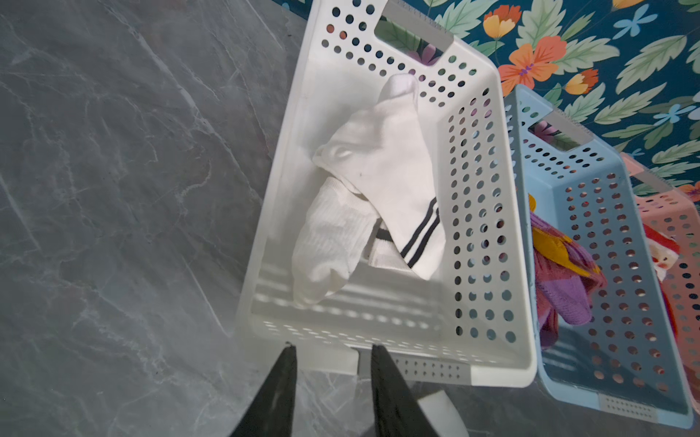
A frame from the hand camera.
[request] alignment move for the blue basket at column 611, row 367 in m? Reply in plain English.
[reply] Approximately 0.314 metres right and 0.181 metres down.
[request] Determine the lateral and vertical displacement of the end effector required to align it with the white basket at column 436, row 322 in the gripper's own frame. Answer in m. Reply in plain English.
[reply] Move 0.099 metres right and 0.110 metres down.
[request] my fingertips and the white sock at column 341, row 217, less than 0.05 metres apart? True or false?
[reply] false
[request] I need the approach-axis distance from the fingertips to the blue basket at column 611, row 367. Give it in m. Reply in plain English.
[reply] That'd be 0.116 metres.
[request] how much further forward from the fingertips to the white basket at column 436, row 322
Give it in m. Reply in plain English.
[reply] 0.114 metres along the approach axis.
